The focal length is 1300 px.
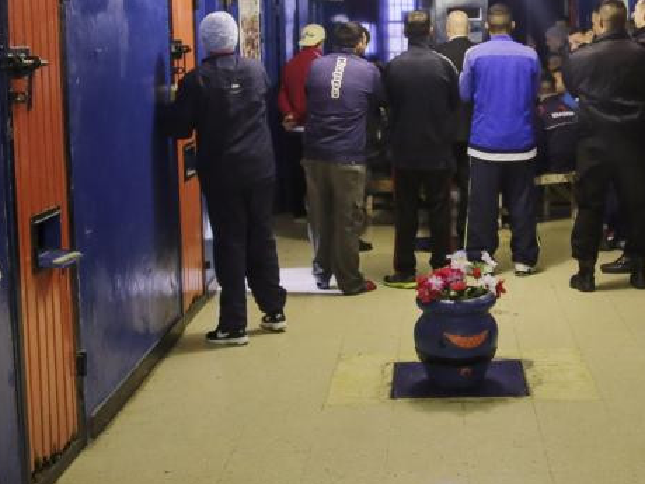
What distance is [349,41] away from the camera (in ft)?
25.6

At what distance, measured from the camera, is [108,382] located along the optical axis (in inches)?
215

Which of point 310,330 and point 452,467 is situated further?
point 310,330

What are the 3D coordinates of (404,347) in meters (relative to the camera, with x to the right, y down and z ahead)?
(0.41, 0.52, 6.44)

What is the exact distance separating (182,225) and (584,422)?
262 centimetres

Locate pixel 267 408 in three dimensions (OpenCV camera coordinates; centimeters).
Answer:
(-22, 69, 550)

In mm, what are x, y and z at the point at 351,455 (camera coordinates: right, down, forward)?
(111, 789, 4869)

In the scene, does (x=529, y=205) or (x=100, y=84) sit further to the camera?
(x=529, y=205)

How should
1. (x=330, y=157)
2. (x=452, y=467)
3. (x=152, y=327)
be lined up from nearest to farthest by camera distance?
(x=452, y=467)
(x=152, y=327)
(x=330, y=157)

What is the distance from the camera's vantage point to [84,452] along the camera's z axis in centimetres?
508

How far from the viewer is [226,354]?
21.2ft

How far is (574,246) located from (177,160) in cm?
245

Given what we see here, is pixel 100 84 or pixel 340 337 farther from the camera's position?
pixel 340 337

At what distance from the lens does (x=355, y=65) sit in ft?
24.6

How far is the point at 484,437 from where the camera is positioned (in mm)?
5022

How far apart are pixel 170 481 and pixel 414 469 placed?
86 centimetres

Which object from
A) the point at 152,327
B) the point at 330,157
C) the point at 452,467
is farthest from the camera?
the point at 330,157

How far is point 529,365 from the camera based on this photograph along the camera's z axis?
237 inches

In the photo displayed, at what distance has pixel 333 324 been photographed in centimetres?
696

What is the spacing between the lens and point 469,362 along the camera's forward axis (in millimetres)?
5493

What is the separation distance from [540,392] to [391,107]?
287 cm

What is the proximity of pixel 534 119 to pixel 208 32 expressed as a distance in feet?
8.38

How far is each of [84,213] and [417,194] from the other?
11.1ft
